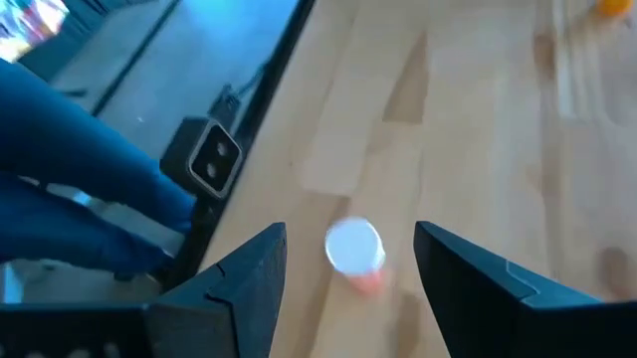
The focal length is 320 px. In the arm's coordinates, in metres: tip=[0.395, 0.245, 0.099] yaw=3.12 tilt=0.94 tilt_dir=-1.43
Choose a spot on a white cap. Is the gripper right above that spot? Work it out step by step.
White cap: at (353, 245)
Going straight down, the gripper lands at: (369, 271)
Offset right in the picture: about -0.006 m
Offset up in the picture: about 0.012 m
Picture right, in the arm's axes = (cos(yaw), sin(yaw)) = (cos(3.12), sin(3.12)) = (-1.000, 0.022)
Picture up, in the arm's axes = (-sin(yaw), cos(yaw)) = (-0.022, -1.000)
Move = offset right * picture right + offset up * picture up = -0.006 * (-1.000, 0.022) + 0.012 * (-0.022, -1.000) = (0.006, -0.012) m
Goal = tip + move = (0.395, 0.245) + (0.006, -0.012) = (0.401, 0.233) m
Distance to move = sqrt(0.006^2 + (-0.012)^2) = 0.013 m
Lined up (within 0.02 m)? 0.013 < 0.02, so yes
